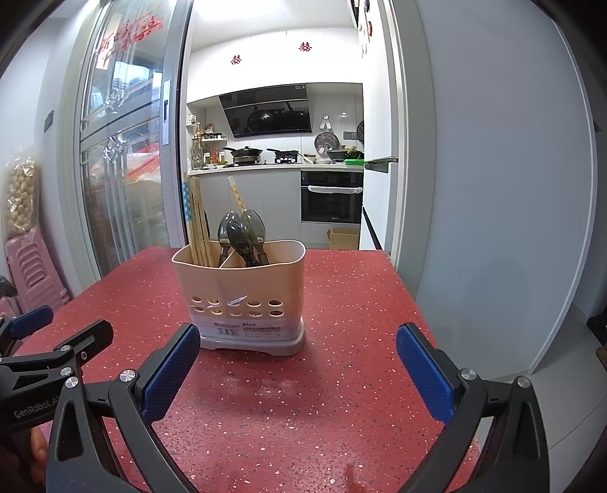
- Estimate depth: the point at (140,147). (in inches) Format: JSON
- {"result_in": 24.5}
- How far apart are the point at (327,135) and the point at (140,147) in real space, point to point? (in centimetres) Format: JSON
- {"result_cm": 199.2}
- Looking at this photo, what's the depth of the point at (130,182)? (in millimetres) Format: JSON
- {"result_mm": 697}
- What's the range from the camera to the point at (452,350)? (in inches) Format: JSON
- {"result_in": 21.5}
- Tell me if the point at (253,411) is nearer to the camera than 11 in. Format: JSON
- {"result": true}
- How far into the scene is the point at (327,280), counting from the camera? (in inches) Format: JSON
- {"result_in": 19.1}
